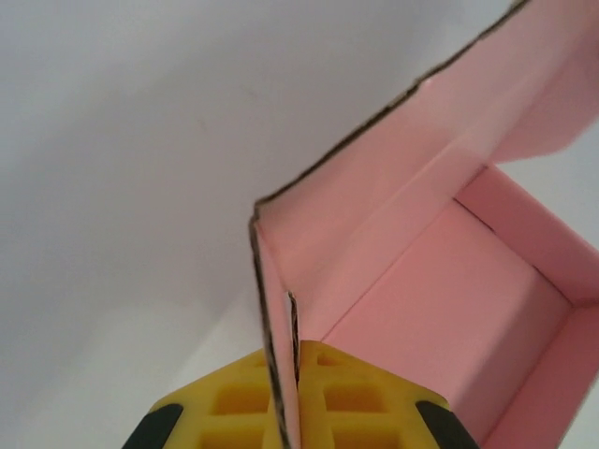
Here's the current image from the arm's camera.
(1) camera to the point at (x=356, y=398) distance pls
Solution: 7.2 centimetres or so.
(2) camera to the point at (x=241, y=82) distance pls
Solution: 25.5 centimetres or so.
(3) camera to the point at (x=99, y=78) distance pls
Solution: 24.5 centimetres or so.
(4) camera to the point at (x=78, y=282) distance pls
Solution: 21.1 centimetres or so.
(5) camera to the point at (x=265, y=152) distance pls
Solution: 24.3 centimetres or so.
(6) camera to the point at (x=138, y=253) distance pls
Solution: 21.8 centimetres or so.
